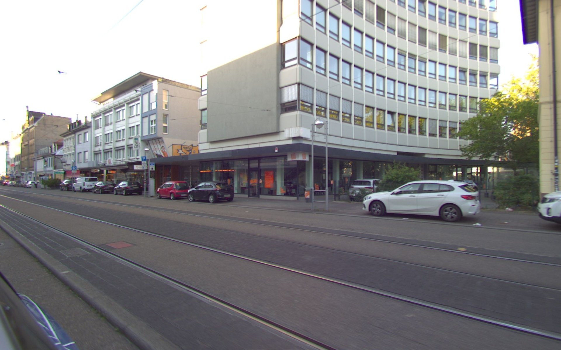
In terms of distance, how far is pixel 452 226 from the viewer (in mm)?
9652

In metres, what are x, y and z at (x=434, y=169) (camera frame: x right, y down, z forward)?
(17.95, -0.49, 32.95)

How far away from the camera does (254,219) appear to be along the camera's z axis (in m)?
11.6

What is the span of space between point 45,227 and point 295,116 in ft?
49.8

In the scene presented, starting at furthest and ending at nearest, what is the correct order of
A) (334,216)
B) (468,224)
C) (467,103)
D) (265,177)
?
(467,103), (265,177), (334,216), (468,224)

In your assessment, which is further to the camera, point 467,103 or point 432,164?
point 467,103

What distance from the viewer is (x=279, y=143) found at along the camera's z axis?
2149 centimetres

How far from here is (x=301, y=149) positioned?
17964mm

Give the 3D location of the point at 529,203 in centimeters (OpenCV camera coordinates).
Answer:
(1120, 125, 1287)

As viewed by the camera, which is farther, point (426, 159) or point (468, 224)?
point (426, 159)

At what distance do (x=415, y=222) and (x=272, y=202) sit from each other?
1057 cm

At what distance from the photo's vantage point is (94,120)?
48.6 meters

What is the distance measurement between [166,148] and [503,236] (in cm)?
3289

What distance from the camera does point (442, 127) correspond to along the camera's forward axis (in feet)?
112

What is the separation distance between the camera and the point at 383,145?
2806cm

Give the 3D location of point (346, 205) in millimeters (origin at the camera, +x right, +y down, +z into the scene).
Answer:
(4055, 1754, 16789)

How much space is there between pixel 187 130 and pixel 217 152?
474 inches

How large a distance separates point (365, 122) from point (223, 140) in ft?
41.6

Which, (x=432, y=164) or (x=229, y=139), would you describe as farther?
(x=432, y=164)

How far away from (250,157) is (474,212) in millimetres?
15489

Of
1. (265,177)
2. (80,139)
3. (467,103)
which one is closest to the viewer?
(265,177)

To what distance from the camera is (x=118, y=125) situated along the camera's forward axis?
138ft

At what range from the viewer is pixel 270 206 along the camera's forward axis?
686 inches
